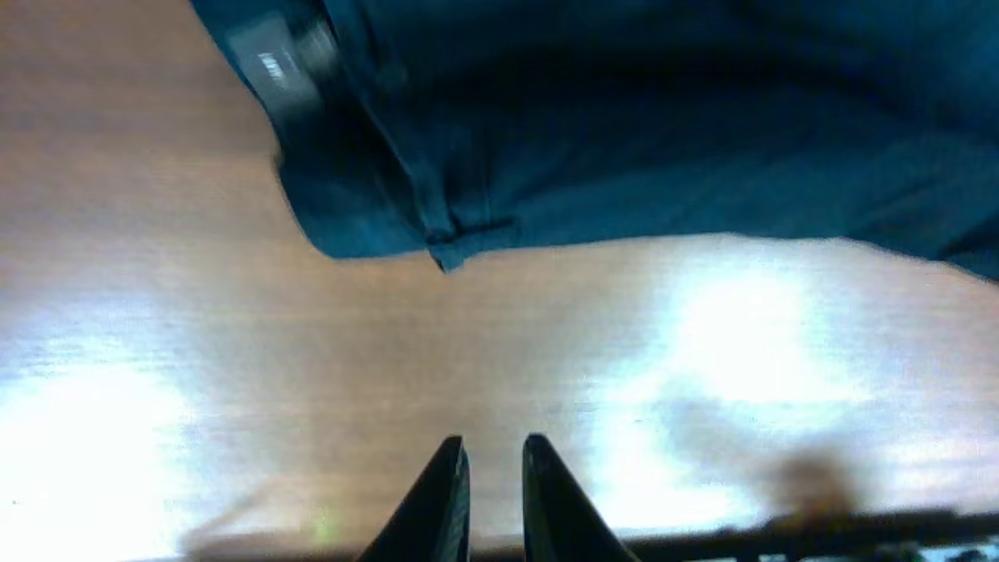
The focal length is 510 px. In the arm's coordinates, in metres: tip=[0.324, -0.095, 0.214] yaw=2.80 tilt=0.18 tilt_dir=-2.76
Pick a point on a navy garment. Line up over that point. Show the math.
Navy garment: pixel (525, 122)
Spot straight below the gripper: (447, 216)
Gap right in the picture ≈ 0.040 m
Gap up in the picture ≈ 0.056 m
Picture right, in the arm's axes = (cos(yaw), sin(yaw)) = (cos(2.80), sin(2.80)) = (-0.942, 0.335)
Picture up, in the arm's axes = (-sin(yaw), cos(yaw)) = (-0.335, -0.942)
Move = gap right × picture right + gap up × picture up = 0.040 × (-0.942, 0.335) + 0.056 × (-0.335, -0.942) = (-0.056, -0.039) m
Target = tip + move = (0.324, -0.095) + (-0.056, -0.039) = (0.268, -0.134) m
Length of the move = √((-0.056)² + (-0.039)²) = 0.068 m
Lined up to begin with (within 0.02 m)? 0.068 ≥ 0.02, so no
